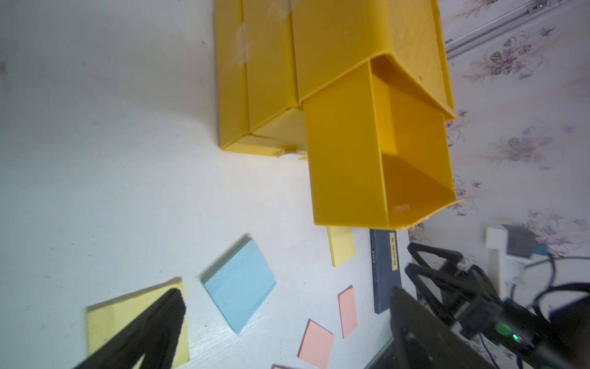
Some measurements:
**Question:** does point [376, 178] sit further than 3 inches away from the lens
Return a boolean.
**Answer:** true

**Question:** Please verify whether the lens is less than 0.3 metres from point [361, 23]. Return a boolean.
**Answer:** true

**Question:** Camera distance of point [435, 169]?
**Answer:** Depth: 252 millimetres.

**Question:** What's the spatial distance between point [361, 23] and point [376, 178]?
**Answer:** It comes to 88 millimetres.

